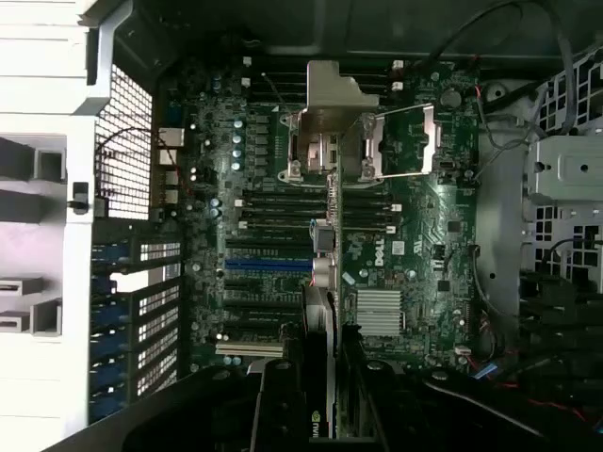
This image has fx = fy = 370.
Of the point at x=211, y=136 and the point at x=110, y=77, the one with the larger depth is the point at x=211, y=136.
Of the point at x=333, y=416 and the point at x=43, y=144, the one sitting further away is the point at x=43, y=144.
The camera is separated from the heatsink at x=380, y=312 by 35.4 cm.
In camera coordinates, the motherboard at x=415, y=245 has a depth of 35.6 cm.
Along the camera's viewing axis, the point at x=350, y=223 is 35.7 cm out.
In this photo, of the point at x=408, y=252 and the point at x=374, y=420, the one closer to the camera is the point at x=374, y=420.
